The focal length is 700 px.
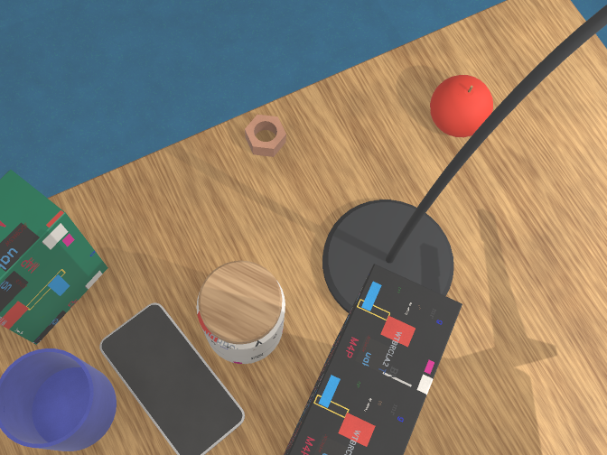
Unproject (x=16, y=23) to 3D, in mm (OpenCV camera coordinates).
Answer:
(-656, -466, 1612)

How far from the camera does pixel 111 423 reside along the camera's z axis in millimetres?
656

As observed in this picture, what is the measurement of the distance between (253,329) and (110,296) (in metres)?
0.19

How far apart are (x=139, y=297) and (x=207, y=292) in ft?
0.44

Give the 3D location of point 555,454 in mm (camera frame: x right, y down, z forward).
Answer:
(243, 218, 666)

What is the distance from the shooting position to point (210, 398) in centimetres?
66.0

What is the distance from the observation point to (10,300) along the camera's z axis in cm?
57.3

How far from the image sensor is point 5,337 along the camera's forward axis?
0.68 meters

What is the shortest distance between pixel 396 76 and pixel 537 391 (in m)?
0.38

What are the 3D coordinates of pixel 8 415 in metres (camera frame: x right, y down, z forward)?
(-0.247, 0.158, 0.589)

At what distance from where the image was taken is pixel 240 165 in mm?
751

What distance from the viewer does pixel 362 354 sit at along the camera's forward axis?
0.40 meters

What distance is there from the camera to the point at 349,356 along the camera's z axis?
1.323 feet

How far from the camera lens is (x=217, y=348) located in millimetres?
635

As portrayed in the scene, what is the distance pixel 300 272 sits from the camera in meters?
0.71

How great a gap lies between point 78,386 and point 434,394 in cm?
34.1

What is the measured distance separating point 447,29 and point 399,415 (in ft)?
1.84

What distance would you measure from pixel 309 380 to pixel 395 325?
0.29 m
